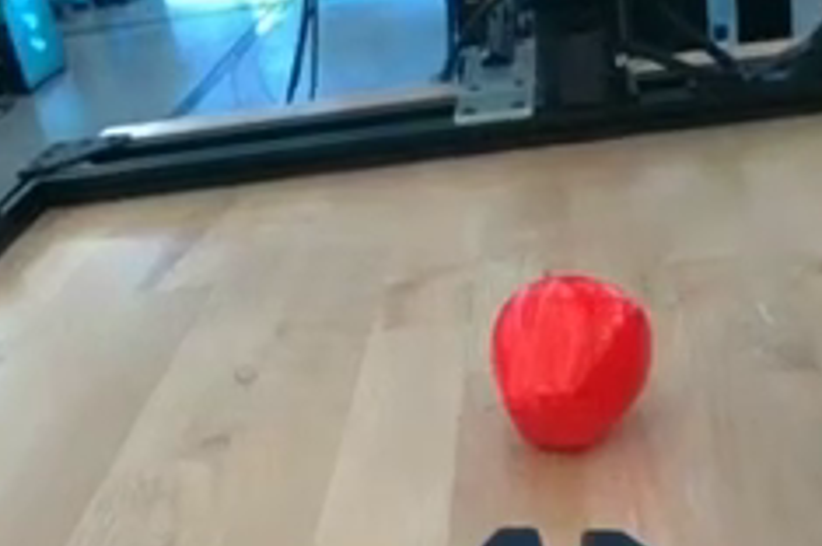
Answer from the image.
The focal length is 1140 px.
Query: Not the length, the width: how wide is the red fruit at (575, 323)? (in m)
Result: Maybe 0.056 m.
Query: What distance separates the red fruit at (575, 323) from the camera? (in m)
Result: Its depth is about 0.405 m.
